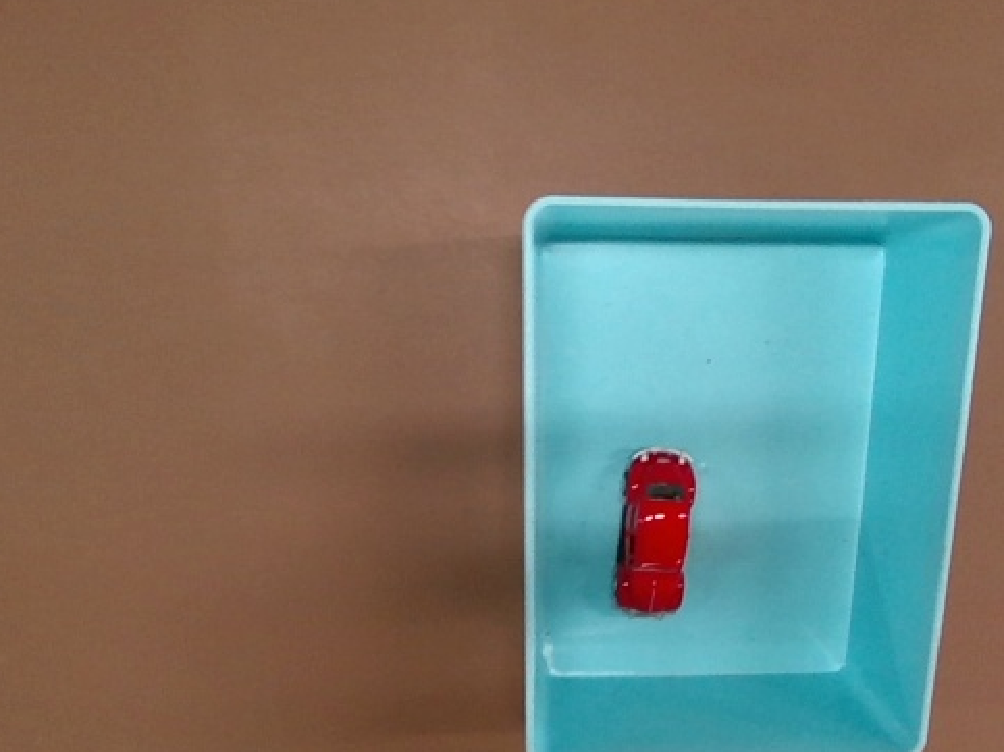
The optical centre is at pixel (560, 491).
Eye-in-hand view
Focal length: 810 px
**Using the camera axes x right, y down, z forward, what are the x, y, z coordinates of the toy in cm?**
5.6, 2.3, 49.8

